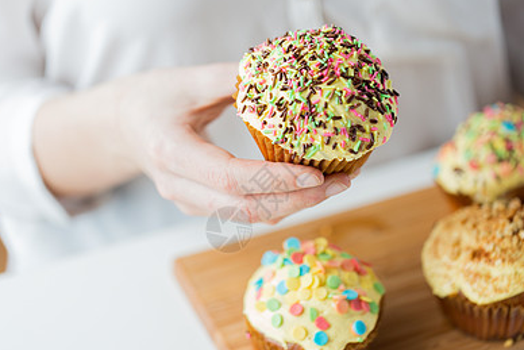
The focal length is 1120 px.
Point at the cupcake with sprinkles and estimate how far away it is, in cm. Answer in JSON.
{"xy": [316, 99], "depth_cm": 50.3}
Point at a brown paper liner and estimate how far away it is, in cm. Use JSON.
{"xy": [293, 157], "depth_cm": 52.0}
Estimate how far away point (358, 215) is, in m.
0.661
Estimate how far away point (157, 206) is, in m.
0.704
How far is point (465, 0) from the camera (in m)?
0.704
